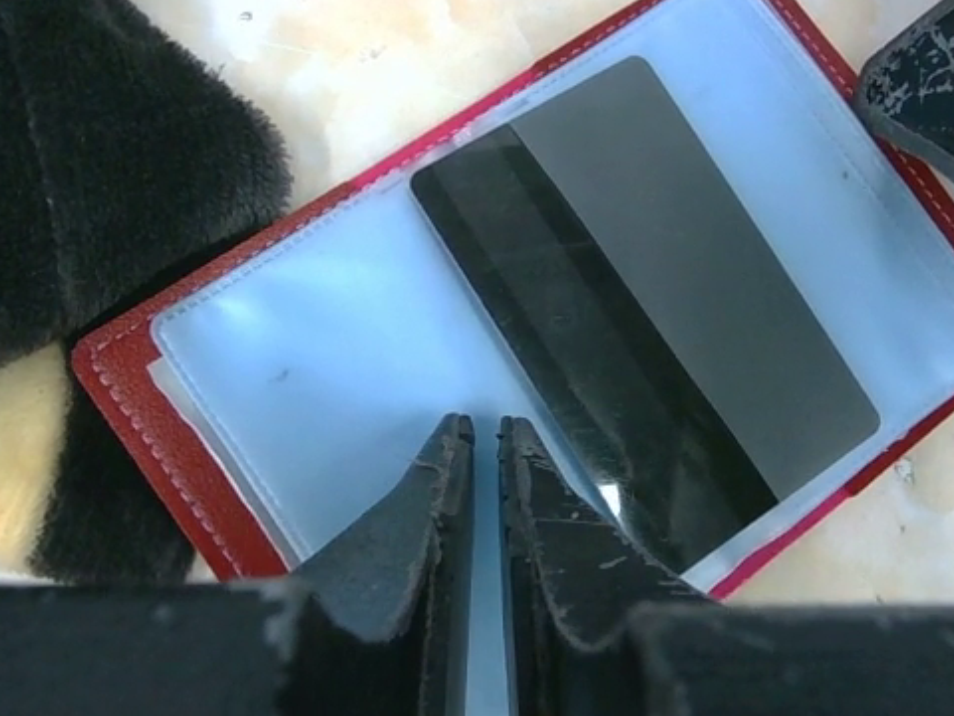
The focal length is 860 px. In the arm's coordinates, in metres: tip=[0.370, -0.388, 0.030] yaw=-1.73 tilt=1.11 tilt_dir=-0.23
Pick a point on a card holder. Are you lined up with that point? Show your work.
Card holder: pixel (315, 349)
Spot straight below the gripper: (485, 439)
Gap right in the picture ≈ -0.030 m
Gap up in the picture ≈ 0.015 m
Picture right, in the arm's axes = (cos(yaw), sin(yaw)) = (cos(-1.73), sin(-1.73)) = (-0.159, -0.987)
Picture up, in the arm's axes = (-sin(yaw), cos(yaw)) = (0.987, -0.159)
Move = gap right * picture right + gap up * picture up = -0.030 * (-0.159, -0.987) + 0.015 * (0.987, -0.159) = (0.020, 0.027) m
Goal = tip + move = (0.370, -0.388) + (0.020, 0.027) = (0.390, -0.361) m
Length of the move = sqrt(0.020^2 + 0.027^2) = 0.034 m
Lined up (within 0.02 m)? 0.034 >= 0.02, so no
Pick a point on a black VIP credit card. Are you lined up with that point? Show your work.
Black VIP credit card: pixel (696, 386)
Spot straight below the gripper: (485, 439)
Gap right in the picture ≈ 0.039 m
Gap up in the picture ≈ 0.010 m
Picture right, in the arm's axes = (cos(yaw), sin(yaw)) = (cos(-1.73), sin(-1.73)) = (-0.159, -0.987)
Picture up, in the arm's axes = (-sin(yaw), cos(yaw)) = (0.987, -0.159)
Move = gap right * picture right + gap up * picture up = 0.039 * (-0.159, -0.987) + 0.010 * (0.987, -0.159) = (0.004, -0.040) m
Goal = tip + move = (0.370, -0.388) + (0.004, -0.040) = (0.374, -0.428) m
Length of the move = sqrt(0.004^2 + (-0.040)^2) = 0.040 m
Lined up (within 0.02 m)? 0.040 >= 0.02, so no
